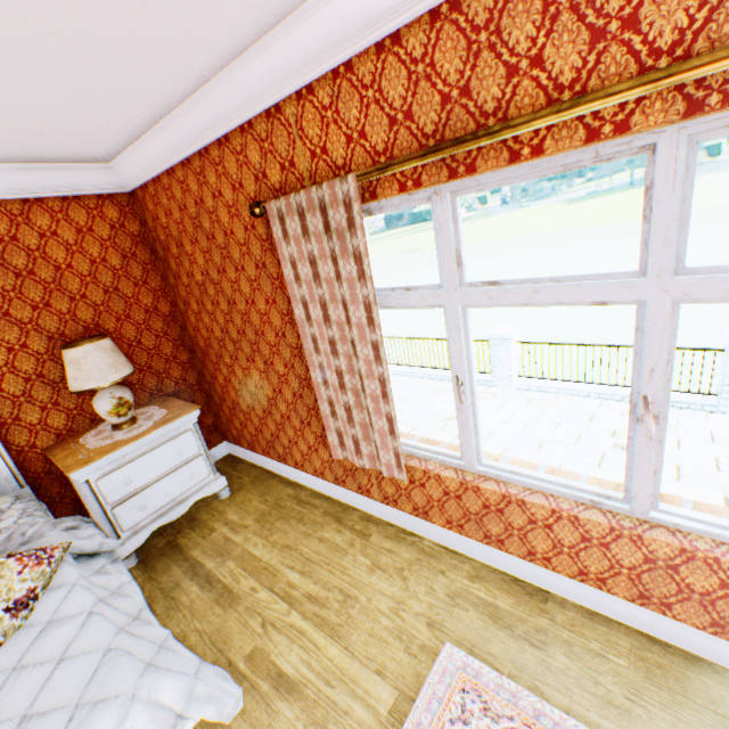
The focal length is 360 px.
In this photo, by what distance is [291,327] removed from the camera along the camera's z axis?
109 inches

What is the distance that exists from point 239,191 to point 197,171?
19.5 inches

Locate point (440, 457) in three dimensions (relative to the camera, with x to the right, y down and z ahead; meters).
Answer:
(0.52, 0.63, 2.49)

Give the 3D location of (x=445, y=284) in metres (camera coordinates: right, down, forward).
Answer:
(0.44, -0.43, 1.95)

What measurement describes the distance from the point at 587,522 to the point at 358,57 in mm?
2524

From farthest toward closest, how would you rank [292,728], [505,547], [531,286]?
[505,547]
[292,728]
[531,286]

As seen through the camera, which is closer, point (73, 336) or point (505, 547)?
point (505, 547)

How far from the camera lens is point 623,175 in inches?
2279

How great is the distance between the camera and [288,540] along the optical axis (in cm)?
298

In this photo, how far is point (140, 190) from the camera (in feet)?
11.0

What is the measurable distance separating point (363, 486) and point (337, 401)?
0.86 metres

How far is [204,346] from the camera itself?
3797 mm

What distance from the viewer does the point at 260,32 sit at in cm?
178

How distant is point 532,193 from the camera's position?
64.9 meters

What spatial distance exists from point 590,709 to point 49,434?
417 centimetres

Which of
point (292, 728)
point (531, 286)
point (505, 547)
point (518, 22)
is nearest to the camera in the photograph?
point (518, 22)

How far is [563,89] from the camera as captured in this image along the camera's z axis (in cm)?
128

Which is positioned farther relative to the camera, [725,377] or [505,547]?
[725,377]

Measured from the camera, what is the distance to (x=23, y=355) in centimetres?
299

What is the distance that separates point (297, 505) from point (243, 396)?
3.93 feet

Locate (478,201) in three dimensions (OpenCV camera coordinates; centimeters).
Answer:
(2147, -3066, 6838)

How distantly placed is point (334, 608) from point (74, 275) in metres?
3.44

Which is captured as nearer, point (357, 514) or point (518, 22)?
point (518, 22)
